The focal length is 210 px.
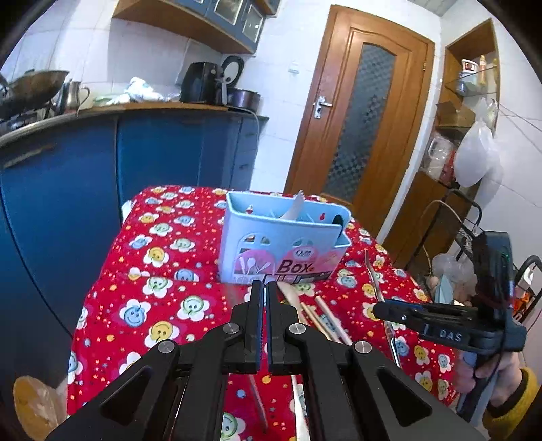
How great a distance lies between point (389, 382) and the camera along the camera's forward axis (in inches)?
1.85

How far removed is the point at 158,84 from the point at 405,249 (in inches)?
75.51

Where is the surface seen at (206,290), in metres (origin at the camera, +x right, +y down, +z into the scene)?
(-0.078, 0.075, 0.257)

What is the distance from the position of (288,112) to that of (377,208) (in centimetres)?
100.4

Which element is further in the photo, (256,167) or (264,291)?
(256,167)

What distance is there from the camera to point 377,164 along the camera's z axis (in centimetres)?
133.4

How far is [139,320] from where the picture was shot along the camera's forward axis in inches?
7.54

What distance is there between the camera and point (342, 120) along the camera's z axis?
49.64 inches

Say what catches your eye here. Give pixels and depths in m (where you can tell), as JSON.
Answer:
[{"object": "wire rack", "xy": [474, 225]}, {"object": "thin fork handle", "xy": [257, 400], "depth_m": 0.153}, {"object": "light-blue utensil box", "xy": [271, 244], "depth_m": 0.253}, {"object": "wooden door", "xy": [366, 118], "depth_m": 1.210}, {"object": "wooden spoon", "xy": [291, 295], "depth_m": 0.267}, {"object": "flat slotted steel utensil", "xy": [371, 271]}]

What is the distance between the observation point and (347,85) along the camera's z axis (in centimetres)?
112.5

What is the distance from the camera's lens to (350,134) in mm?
1299

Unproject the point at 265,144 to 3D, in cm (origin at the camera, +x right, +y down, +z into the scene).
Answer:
(-0.5, -69.5, 154.7)

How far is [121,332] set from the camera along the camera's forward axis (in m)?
0.169

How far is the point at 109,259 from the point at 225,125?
94.7 centimetres

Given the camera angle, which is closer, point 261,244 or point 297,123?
point 261,244

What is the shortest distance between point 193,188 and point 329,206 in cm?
35.3

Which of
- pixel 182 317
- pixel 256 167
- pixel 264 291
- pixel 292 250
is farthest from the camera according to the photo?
pixel 256 167

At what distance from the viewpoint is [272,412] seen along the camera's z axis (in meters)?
0.142
